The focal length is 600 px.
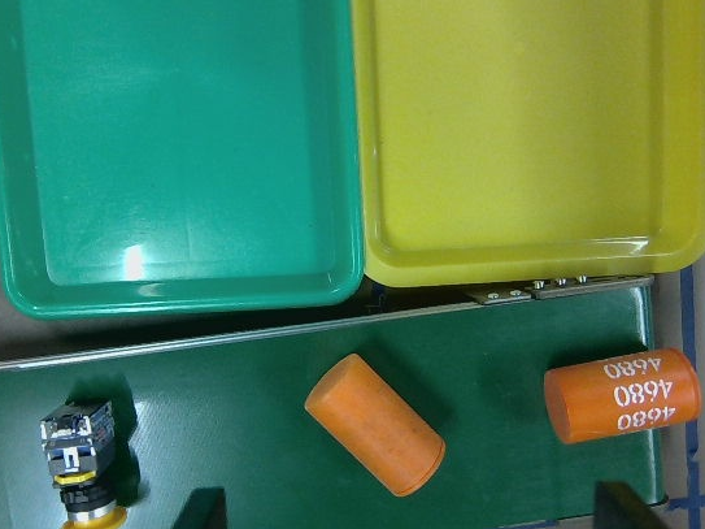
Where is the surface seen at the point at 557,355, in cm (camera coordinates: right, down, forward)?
(13.7, 6.1, 39.8)

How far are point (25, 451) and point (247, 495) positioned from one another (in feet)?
0.483

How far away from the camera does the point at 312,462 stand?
0.399 meters

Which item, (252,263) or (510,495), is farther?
(252,263)

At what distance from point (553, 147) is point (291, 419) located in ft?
0.897

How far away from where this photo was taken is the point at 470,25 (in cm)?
43.7

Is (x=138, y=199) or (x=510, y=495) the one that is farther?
(x=138, y=199)

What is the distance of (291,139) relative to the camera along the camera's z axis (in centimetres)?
43.8

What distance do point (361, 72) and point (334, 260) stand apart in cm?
13.3

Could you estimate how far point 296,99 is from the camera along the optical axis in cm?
43.5

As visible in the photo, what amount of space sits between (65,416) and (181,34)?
269 millimetres

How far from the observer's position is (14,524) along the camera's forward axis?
0.397 meters

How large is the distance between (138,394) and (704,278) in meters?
0.424

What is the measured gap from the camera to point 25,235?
43.0 centimetres

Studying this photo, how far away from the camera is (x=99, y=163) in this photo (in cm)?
43.6

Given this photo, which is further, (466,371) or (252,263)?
(252,263)

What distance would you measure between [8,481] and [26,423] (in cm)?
4.2

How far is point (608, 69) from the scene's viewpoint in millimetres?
442

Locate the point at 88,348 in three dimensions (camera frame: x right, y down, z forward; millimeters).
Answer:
(-197, 63, 451)

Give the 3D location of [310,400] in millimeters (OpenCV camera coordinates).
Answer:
(-27, 88, 387)

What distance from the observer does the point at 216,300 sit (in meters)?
0.424
